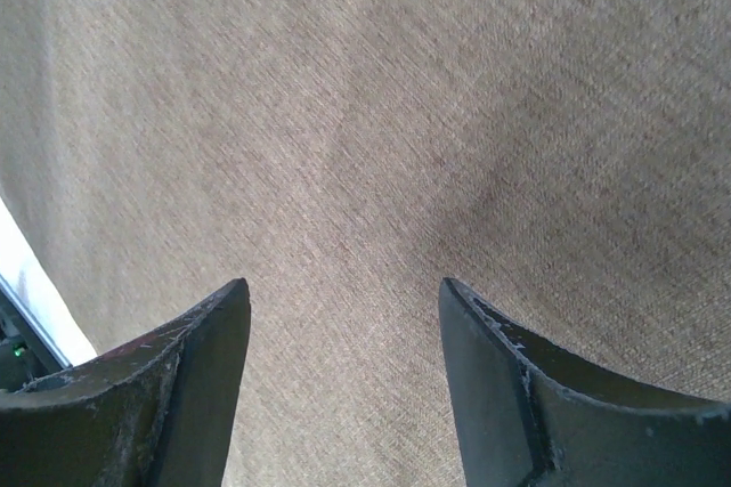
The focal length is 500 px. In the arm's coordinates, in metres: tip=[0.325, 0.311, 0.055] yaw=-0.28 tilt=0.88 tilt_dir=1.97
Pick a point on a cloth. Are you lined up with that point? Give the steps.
Cloth: at (344, 121)
Spot straight below the gripper: (407, 260)
Gap right in the picture ≈ -0.027 m
Gap up in the picture ≈ 0.048 m
Picture right, in the arm's axes = (cos(yaw), sin(yaw)) = (cos(-0.28), sin(-0.28)) = (0.961, -0.276)
Picture up, in the arm's axes = (-sin(yaw), cos(yaw)) = (0.276, 0.961)
Move = gap right * picture right + gap up * picture up = -0.027 * (0.961, -0.276) + 0.048 * (0.276, 0.961) = (-0.013, 0.054) m
Goal = tip + move = (0.325, 0.311) + (-0.013, 0.054) = (0.312, 0.365) m
Length of the move = sqrt((-0.013)^2 + 0.054^2) = 0.056 m
Lined up (within 0.02 m)? 0.056 >= 0.02, so no
